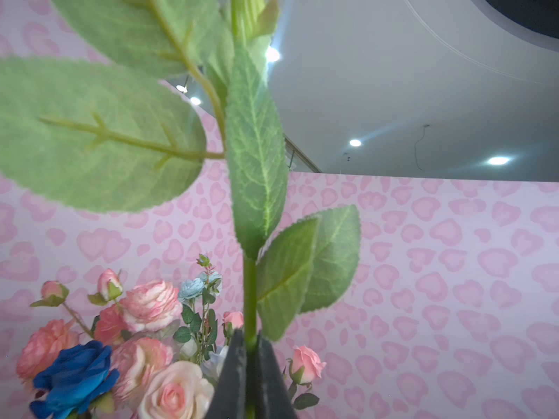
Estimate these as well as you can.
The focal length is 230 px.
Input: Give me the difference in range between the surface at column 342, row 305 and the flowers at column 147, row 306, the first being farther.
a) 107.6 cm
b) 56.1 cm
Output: b)
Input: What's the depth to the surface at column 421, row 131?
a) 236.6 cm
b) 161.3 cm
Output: a)
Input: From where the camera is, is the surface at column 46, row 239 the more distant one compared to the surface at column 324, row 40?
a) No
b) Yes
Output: a)
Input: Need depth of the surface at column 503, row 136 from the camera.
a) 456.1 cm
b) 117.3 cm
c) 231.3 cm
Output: c)
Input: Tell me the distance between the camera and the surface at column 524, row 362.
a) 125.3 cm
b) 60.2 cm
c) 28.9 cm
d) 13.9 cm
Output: b)
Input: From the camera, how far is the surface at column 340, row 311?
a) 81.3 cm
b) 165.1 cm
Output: a)
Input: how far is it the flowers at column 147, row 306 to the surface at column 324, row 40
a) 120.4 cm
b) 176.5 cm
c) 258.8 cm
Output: b)
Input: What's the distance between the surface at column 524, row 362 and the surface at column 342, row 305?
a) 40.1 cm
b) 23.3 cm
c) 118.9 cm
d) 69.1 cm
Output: a)
